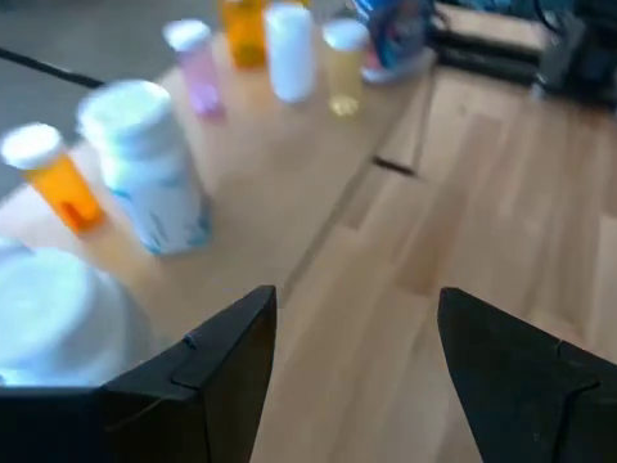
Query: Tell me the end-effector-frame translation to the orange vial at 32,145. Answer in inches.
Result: Move 6.3 inches left, 1.1 inches up and 4.4 inches forward.
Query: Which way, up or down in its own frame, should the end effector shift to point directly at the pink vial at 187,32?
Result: To aim directly at the pink vial at 187,32, the end effector must shift, in its own frame, up.
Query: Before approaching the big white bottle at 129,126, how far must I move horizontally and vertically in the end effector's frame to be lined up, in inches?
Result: Move 3.7 inches left and 1.5 inches up.
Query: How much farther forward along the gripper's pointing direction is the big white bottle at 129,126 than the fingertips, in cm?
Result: 8.3 centimeters or so.
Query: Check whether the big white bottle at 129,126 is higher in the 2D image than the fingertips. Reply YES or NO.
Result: YES.
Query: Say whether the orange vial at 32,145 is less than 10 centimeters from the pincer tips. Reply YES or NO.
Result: NO.
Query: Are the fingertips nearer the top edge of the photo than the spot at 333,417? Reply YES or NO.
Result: YES.
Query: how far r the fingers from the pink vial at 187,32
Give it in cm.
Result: 24.5 centimeters.
